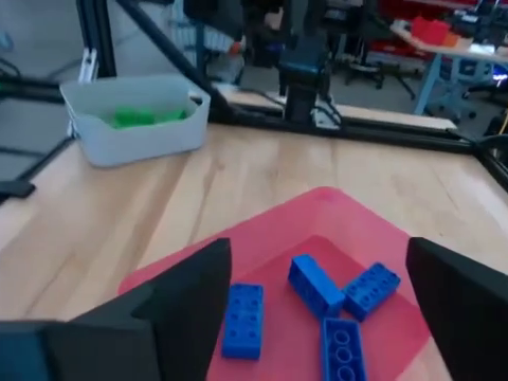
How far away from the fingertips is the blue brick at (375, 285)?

10.2 inches, roughly.

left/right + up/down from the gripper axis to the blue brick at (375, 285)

To line the gripper up with the blue brick at (375, 285) in its own frame, it should move 3.1 inches to the right and 6.0 inches down.

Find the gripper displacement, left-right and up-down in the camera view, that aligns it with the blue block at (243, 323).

About 1.8 inches to the left and 5.8 inches down.

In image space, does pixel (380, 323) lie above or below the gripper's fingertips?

In the photo, pixel (380, 323) is below the gripper's fingertips.

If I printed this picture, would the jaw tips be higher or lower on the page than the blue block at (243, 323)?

In the picture, the jaw tips appear higher than the blue block at (243, 323).

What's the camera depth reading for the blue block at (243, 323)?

Maybe 11.3 inches.

